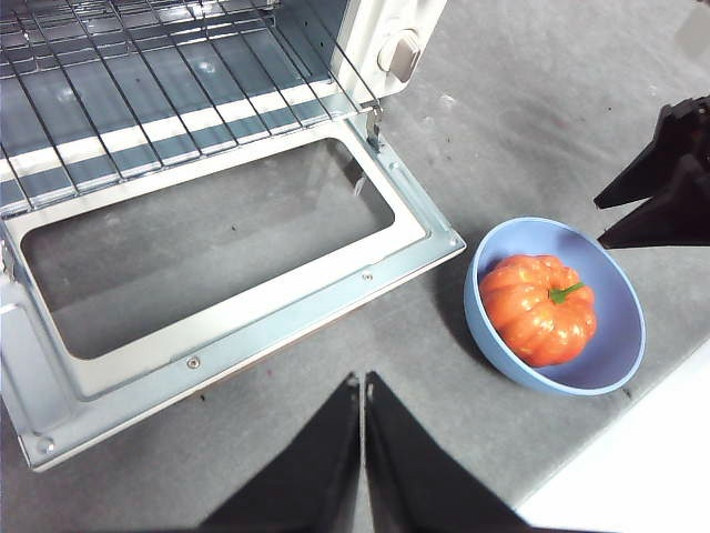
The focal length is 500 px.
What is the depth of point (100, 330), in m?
0.31
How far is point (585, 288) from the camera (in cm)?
36.2
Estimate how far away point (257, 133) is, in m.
0.38
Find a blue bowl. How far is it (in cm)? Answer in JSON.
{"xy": [610, 360], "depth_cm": 36.4}
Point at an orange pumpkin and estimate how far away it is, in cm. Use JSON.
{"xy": [538, 304], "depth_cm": 34.4}
